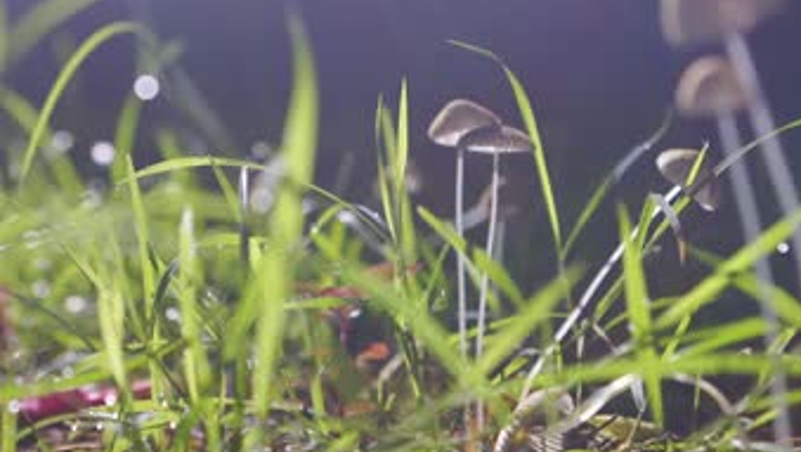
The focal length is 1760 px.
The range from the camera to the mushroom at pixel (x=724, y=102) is 22.6 centimeters.
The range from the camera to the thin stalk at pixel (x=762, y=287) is 21.6 centimeters.
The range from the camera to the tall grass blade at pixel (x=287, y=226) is 22.8 centimeters.
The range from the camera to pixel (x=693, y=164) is 27.5 centimeters.
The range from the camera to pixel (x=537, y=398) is 25.0 centimeters.
